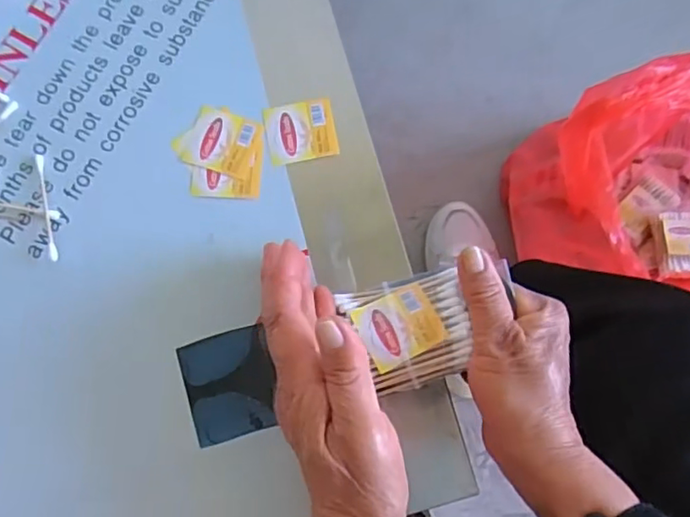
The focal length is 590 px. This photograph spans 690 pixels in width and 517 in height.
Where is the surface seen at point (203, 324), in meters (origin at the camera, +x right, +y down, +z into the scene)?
(-0.085, 0.040, 0.355)

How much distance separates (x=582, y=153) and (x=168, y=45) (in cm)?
37.2

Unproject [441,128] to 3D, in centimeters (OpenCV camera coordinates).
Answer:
(13.7, -18.4, 83.9)

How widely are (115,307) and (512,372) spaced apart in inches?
9.13

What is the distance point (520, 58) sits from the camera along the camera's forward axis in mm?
885

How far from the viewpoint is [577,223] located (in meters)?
0.684

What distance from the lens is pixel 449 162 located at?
0.822 meters

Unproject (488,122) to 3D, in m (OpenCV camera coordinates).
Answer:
(0.203, -0.192, 0.839)

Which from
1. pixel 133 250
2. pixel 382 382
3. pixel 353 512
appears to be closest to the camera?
pixel 353 512

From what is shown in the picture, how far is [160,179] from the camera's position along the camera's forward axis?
37.2 cm

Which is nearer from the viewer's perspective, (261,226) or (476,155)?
(261,226)

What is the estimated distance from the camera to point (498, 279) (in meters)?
0.324

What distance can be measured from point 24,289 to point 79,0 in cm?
20.0

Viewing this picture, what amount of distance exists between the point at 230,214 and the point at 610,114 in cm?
34.7

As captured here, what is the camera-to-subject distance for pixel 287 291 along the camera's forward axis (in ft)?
0.972

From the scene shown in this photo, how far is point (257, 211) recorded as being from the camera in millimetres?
368

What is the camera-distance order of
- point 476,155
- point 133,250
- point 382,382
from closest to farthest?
point 382,382 → point 133,250 → point 476,155

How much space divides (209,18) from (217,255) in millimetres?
163

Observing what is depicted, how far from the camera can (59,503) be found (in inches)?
13.32

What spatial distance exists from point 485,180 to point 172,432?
59.7cm

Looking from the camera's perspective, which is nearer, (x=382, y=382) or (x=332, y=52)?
(x=382, y=382)

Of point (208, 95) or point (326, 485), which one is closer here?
point (326, 485)

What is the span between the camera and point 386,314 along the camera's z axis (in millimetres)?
335
